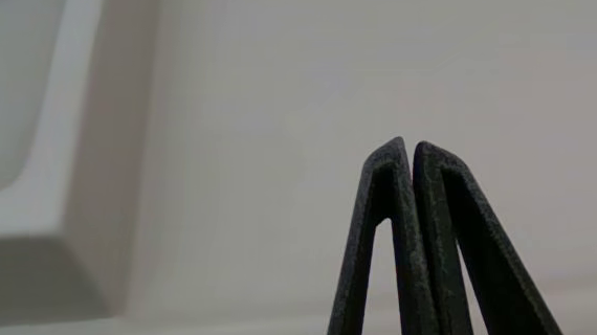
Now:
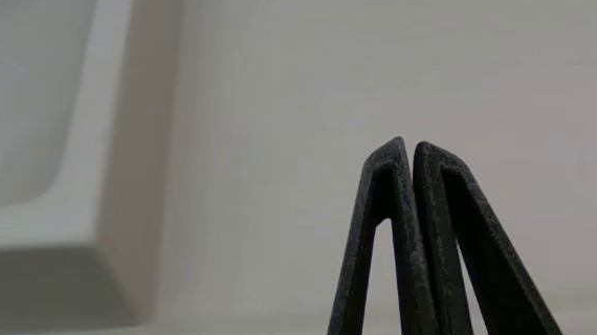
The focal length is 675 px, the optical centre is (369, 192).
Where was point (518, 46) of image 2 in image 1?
[496, 36]
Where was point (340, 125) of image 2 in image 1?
[317, 116]
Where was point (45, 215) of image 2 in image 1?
[14, 207]
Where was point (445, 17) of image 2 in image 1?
[423, 8]
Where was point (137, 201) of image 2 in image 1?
[111, 194]
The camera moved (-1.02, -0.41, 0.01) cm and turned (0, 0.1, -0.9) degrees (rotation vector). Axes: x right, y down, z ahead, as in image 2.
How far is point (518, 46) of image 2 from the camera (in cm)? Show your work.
Match in image 1: (496, 36)
Lens distortion: small
With the camera's turn undone = (496, 36) rotated by (0, -0.1, 0.9) degrees = (497, 38)
Shift in x = 497 - 518 = -21 px
Pixels from centre = 497 - 369 = 128 px
Depth = (focal length * move right - pixels from centre * move ahead) / shift = (675 * (-1.02) - 128 * 0.01) / (-21) = (-688.5 - 1.28) / (-21) = -689.78 / (-21) = 32.8 cm
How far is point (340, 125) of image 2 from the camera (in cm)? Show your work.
Match in image 1: (317, 116)
Lens distortion: small
With the camera's turn undone = (317, 116) rotated by (0, -0.1, 0.9) degrees = (317, 115)
Shift in x = 317 - 340 = -23 px
Pixels from centre = 317 - 369 = -52 px
Depth = (focal length * move right - pixels from centre * move ahead) / shift = (675 * (-1.02) - (-52) * 0.01) / (-23) = (-688.5 - (-0.52)) / (-23) = -687.98 / (-23) = 29.9 cm
